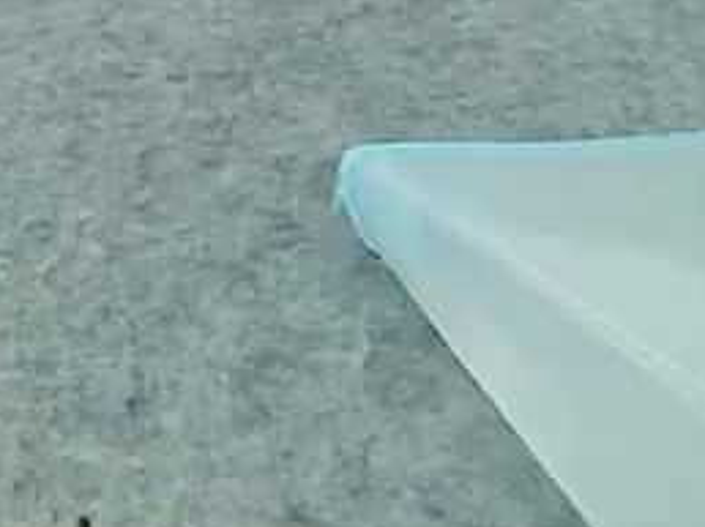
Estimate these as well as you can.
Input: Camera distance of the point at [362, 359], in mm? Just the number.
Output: 278
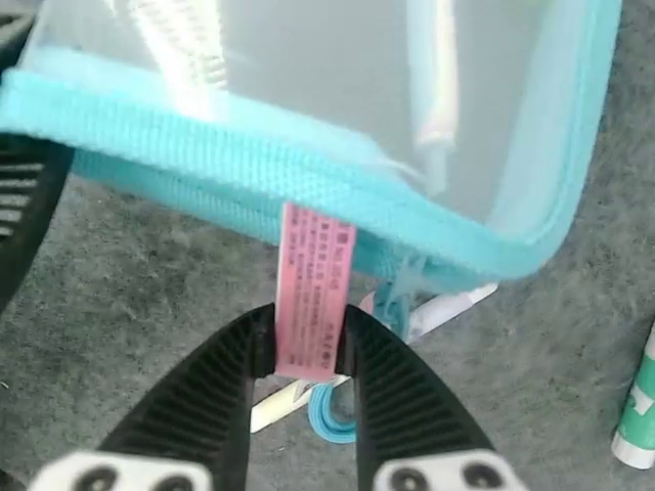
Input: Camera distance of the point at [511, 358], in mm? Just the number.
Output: 232
